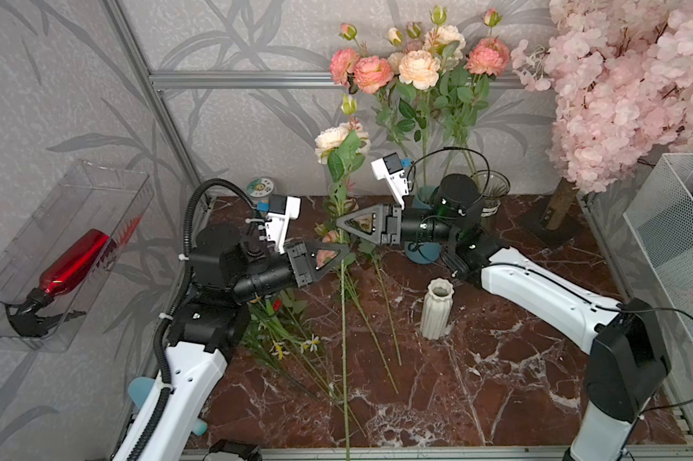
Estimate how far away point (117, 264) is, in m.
0.70
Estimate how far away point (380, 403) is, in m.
0.85
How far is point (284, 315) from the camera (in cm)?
95.6
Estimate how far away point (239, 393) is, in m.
0.87
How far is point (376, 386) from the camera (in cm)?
87.2
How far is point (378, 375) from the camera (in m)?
0.89
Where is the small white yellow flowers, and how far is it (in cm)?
(276, 351), 85.4 cm
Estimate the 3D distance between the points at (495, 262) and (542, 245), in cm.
59.3
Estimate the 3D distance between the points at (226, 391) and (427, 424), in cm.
43.2
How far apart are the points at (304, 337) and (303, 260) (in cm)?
36.3
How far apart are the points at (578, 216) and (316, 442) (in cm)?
92.9
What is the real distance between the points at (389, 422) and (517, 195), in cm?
77.1
